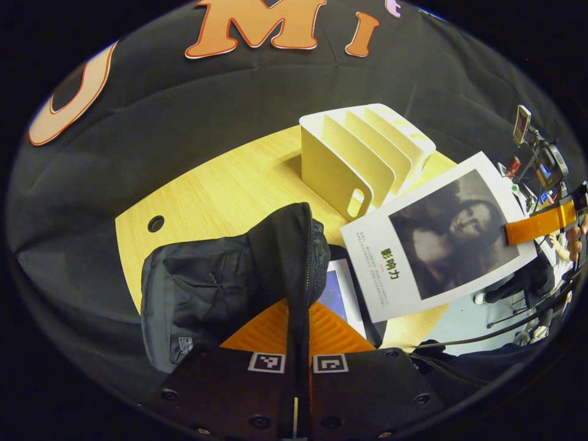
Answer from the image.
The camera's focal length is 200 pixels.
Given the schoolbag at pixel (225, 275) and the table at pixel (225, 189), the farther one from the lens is the table.
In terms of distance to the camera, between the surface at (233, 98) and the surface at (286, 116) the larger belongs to the surface at (286, 116).
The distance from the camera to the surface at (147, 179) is 45.7 cm.
